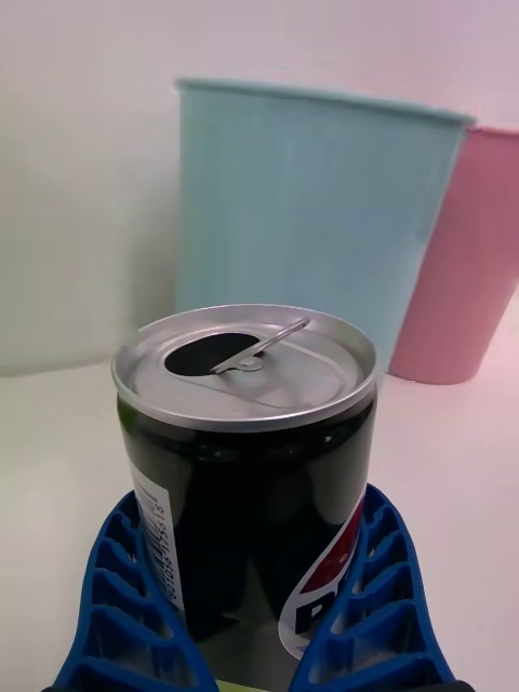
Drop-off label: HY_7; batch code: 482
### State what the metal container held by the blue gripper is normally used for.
Holding a drink

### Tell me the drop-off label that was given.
The drop-off label is HY_7.

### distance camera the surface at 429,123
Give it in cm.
Roughly 18 cm

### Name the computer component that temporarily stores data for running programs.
RAM

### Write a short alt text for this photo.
Blue gripper holding an opened black can

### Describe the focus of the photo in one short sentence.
The can is fairly clear, while the background looks softer.

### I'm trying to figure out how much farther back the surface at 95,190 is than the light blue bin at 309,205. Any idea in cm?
Roughly 13 cm

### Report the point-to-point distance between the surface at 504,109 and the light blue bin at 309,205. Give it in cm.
Roughly 43 cm

